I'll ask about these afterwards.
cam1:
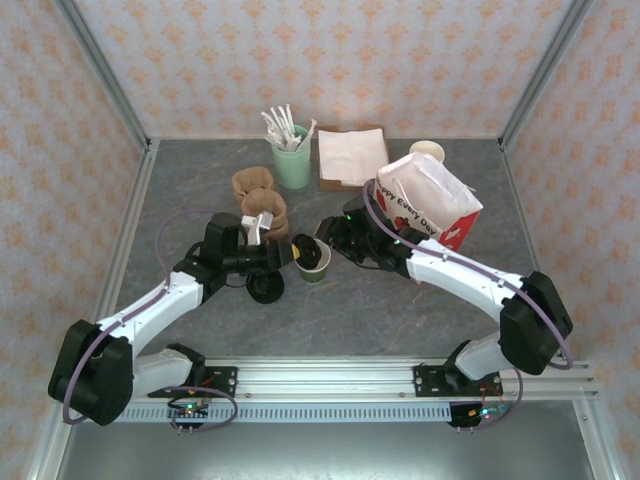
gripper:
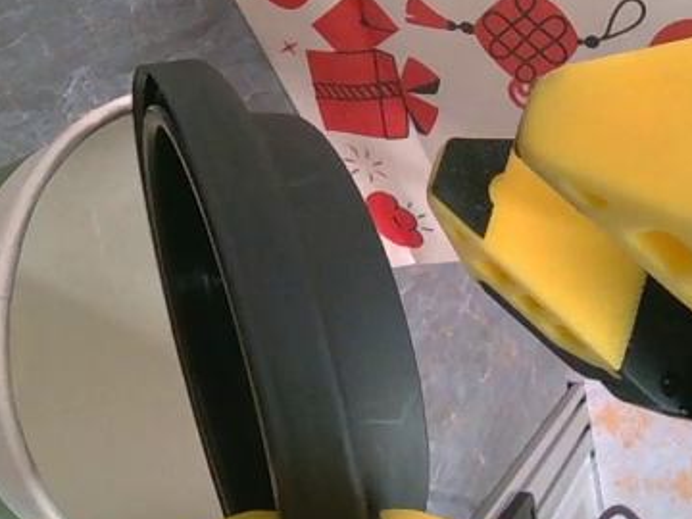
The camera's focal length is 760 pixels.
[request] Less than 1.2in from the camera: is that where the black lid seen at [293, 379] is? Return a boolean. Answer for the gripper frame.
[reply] False
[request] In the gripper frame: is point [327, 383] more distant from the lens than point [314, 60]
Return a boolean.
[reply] False
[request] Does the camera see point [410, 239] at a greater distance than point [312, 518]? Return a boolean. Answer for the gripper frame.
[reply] True
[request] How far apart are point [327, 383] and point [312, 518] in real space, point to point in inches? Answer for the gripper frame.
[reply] 0.6in.
